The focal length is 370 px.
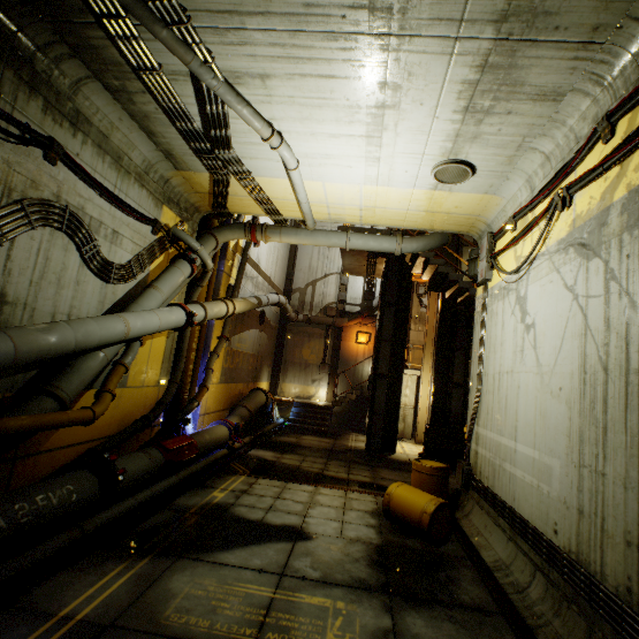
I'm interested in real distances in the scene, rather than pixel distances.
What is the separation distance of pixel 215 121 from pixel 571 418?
7.36m

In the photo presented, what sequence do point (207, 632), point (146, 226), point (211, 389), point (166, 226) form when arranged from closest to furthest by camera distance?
1. point (207, 632)
2. point (146, 226)
3. point (166, 226)
4. point (211, 389)

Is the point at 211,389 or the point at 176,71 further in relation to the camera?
the point at 211,389

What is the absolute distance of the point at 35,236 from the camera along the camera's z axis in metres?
5.93

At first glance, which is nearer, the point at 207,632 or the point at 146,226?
the point at 207,632

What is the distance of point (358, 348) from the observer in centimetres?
2196

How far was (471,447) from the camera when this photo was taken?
29.1 feet

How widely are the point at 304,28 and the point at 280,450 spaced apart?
11731 millimetres

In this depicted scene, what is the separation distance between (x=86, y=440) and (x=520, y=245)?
9498 mm

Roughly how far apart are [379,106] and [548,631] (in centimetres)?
765

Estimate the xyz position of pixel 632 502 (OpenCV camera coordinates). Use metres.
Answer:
(3.18, 1.86, 3.62)

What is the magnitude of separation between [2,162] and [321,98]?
4698 millimetres

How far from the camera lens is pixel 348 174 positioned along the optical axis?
801 centimetres

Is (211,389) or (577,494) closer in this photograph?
(577,494)

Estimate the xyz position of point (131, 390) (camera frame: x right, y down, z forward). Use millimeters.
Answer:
(-4393, 1676, 8825)

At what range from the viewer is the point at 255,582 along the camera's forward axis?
494 cm

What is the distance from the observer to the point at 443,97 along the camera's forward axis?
18.1 feet

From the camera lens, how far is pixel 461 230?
10005 mm

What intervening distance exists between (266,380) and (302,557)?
1567 centimetres

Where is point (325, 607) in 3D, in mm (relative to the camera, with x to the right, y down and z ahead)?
(78, 3564, 4558)

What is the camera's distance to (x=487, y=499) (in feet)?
24.2

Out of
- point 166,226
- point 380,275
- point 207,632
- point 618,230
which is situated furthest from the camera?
point 380,275

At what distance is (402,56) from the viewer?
16.2ft
